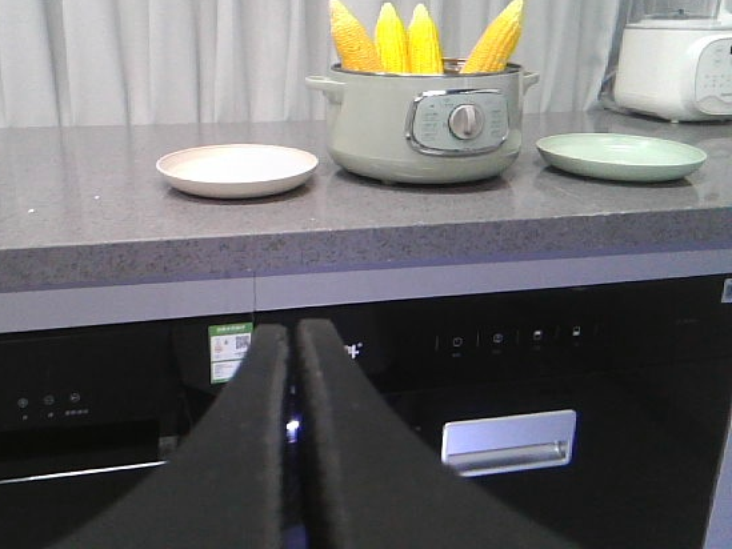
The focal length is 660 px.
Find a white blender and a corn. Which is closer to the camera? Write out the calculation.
White blender: at (674, 68), depth ≈ 116.3 cm
Corn: at (494, 49), depth ≈ 82.7 cm
Compare the depths: 82.7 < 116.3
Closer to the camera: corn
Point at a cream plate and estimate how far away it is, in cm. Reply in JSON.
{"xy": [212, 169], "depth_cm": 84.7}
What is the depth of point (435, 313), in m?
0.71
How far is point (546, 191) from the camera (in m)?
0.77
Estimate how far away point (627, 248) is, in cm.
71.8
